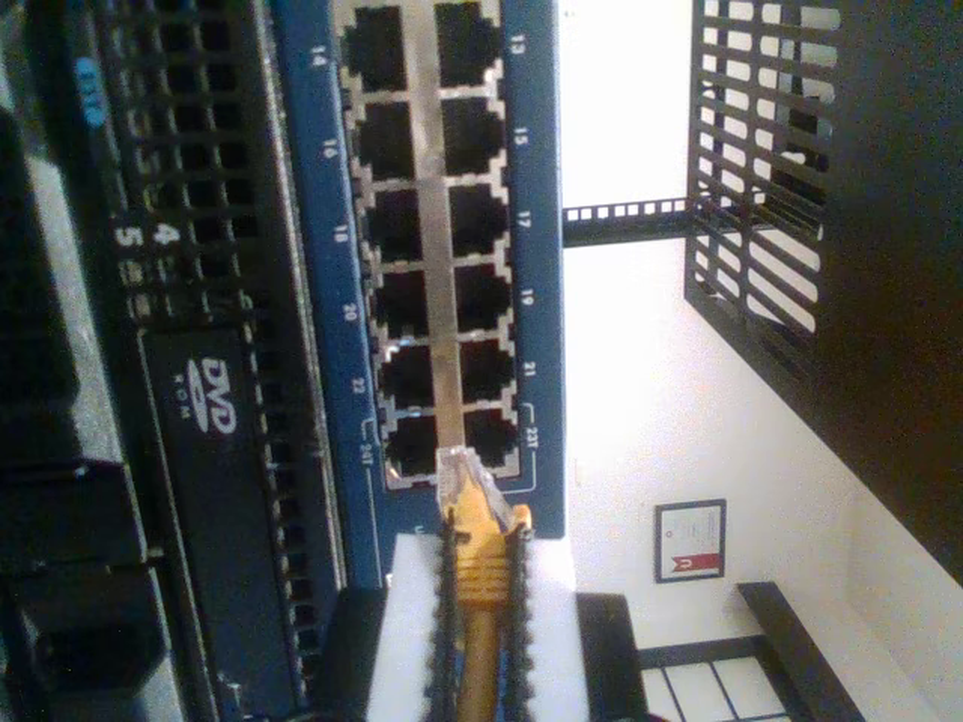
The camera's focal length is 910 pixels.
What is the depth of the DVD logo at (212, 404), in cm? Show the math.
Real span ≈ 1.3 cm
Edges: (204, 359), (218, 431)
Span in pixels = √((218 - 204)² + (431 - 359)²) = 73 px
Depth = focal length · real span / span in pixels = 910 · 1.3 / 73 = 16.2 cm
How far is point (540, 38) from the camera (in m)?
0.144
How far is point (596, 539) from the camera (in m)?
3.124
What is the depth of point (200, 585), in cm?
16.3
